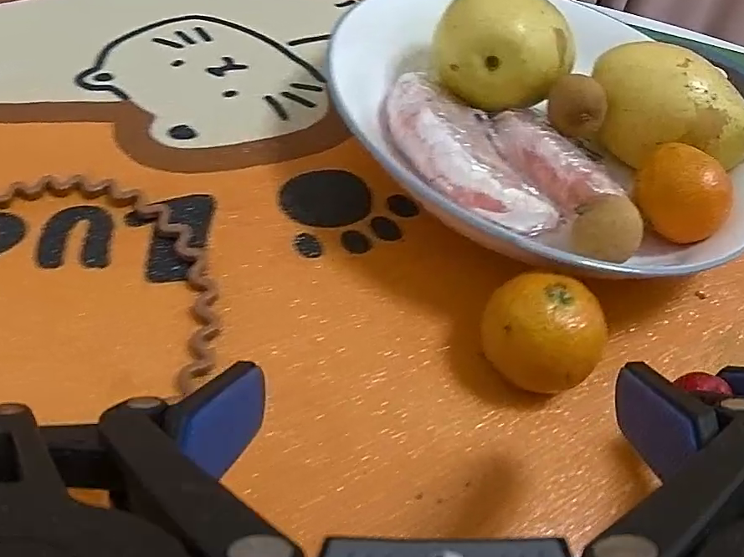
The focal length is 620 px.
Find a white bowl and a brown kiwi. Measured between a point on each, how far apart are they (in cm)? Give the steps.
White bowl: pixel (382, 40), depth ≈ 27.7 cm
Brown kiwi: pixel (577, 104), depth ≈ 25.6 cm
Gap in the image plane ≈ 9.1 cm
Depth gap = 27.7 - 25.6 = 2.1 cm
Distance = sqrt(gap in the image plane^2 + depth gap^2) = sqrt(9.1^2 + 2.1^2) = 9.3 cm
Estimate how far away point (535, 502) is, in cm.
17.4
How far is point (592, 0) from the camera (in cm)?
158.4
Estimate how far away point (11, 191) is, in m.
0.198
